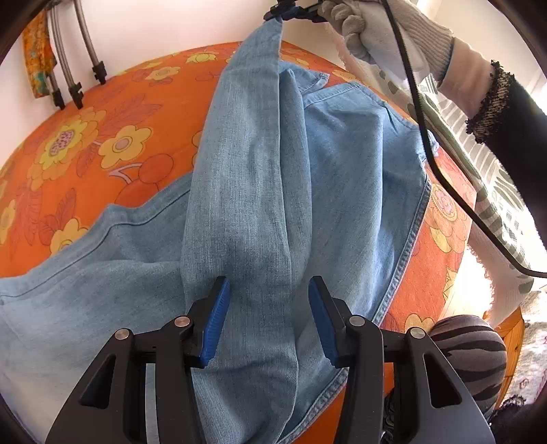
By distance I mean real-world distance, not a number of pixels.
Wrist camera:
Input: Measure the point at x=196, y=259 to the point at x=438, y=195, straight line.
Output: 312mm
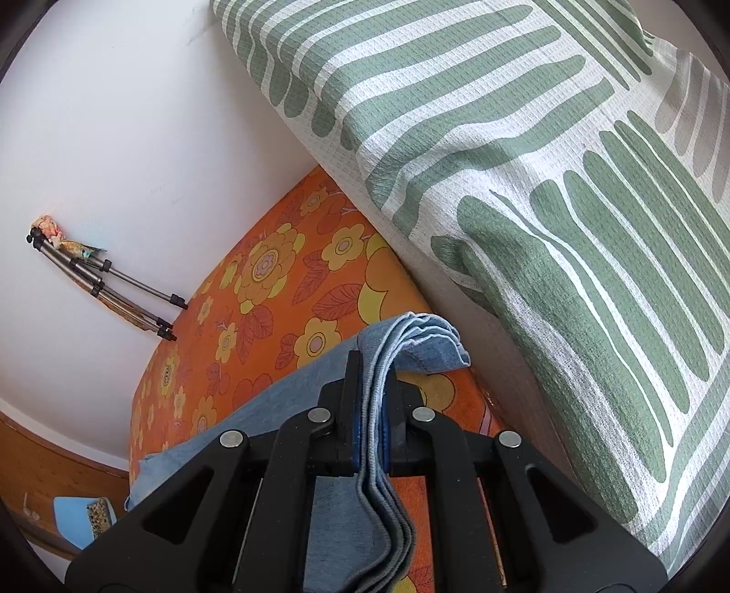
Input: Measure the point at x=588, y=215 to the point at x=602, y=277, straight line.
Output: 66mm
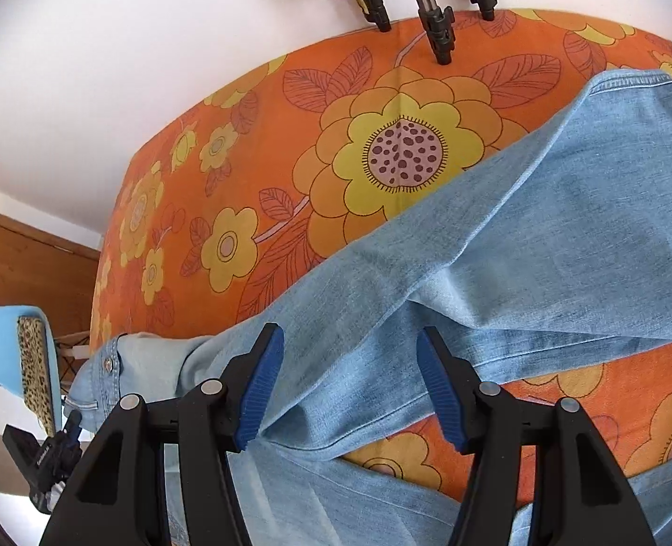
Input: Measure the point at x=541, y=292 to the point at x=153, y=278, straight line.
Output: 366mm
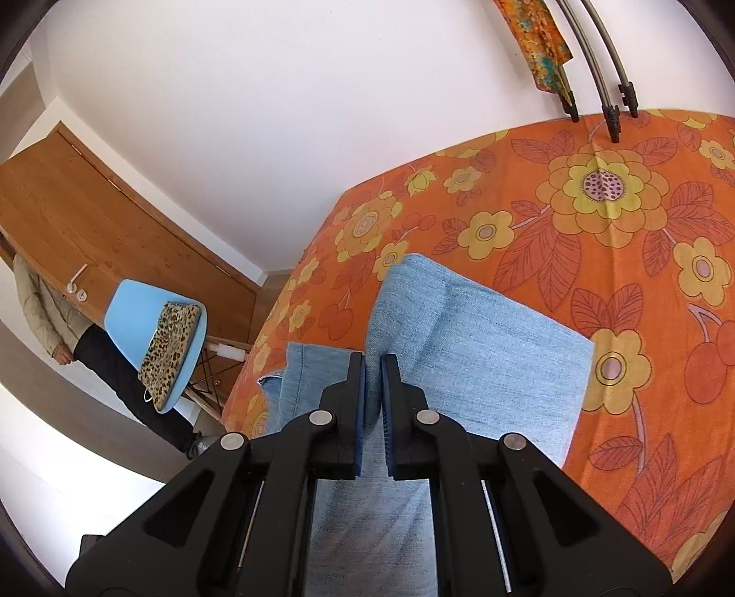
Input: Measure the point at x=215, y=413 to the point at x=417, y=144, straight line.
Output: 1021mm
